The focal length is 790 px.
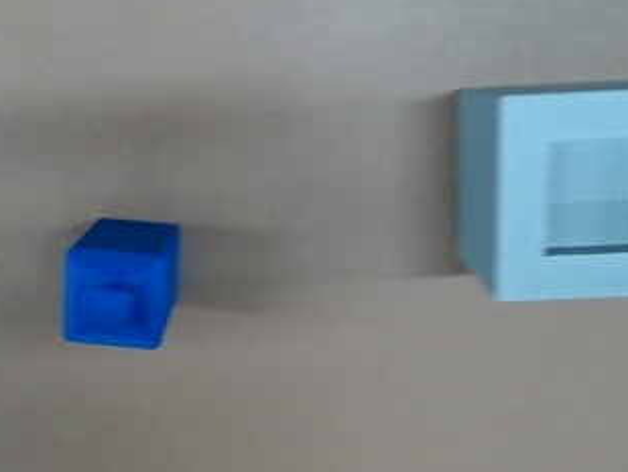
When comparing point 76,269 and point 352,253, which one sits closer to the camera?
point 76,269

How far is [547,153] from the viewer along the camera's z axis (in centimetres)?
34.6

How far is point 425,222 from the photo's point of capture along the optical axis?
42.7cm

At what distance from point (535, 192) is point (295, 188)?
128 mm

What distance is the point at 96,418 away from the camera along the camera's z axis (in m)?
0.445

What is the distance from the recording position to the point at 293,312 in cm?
43.6

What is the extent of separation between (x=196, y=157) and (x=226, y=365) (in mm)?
119

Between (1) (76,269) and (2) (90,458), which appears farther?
(2) (90,458)

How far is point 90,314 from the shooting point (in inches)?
13.87

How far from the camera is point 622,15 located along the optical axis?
40.7 cm

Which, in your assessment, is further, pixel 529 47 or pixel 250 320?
pixel 250 320

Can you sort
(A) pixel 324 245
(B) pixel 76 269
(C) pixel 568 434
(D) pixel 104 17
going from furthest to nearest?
(C) pixel 568 434 > (A) pixel 324 245 > (D) pixel 104 17 > (B) pixel 76 269

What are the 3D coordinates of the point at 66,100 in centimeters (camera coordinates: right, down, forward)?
(-13.1, -7.1, 40.4)

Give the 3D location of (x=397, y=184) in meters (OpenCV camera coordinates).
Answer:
(0.044, -0.028, 0.422)

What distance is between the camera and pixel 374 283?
434mm

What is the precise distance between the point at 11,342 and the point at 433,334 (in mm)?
238

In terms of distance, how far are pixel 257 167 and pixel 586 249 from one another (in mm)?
168

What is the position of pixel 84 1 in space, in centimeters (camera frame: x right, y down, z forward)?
(-11.8, -12.0, 39.3)

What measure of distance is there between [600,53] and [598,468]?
23.5 cm

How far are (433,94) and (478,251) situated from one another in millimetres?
87

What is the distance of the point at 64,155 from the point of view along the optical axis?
1.347 ft

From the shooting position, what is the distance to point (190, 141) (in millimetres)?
412

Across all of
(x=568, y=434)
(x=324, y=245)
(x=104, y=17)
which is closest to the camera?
(x=104, y=17)
